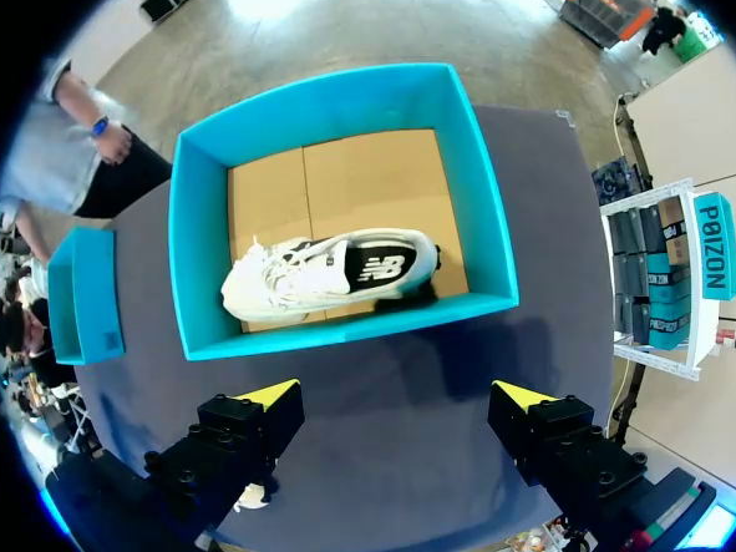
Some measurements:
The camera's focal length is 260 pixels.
Operator: Quick one: depth of point x=381, y=243 (centimetres)? Digits only.
Robot: 32.1
Operator: Estimate, in the real 3D scene, the distance from point x=381, y=243 to point x=465, y=242. [centimetres] Digits only.
Robot: 11.7
Operator: Determine whether point x=476, y=207 is located at a distance greater than 50 cm from the camera. (yes/no)
Robot: No.
Operator: Could you tell me how far apart point x=416, y=141 and point x=476, y=207 really are (centimetres)? Digits only.
Robot: 17.0
Operator: Tell me the distance between point x=409, y=353 and point x=442, y=127. [centimetres] Digits only.
Robot: 33.3
Operator: Find how much deeper point x=409, y=353 is than point x=416, y=233 in this image. [centimetres] Digits only.
Robot: 11.4
Operator: Please report the distance between the lens and point x=465, y=242. [centimetres] Digits only.
Robot: 34.0
Operator: Checking: how far is point x=416, y=141 from my camera right now (centimetres)? Digits only.
Robot: 37.0
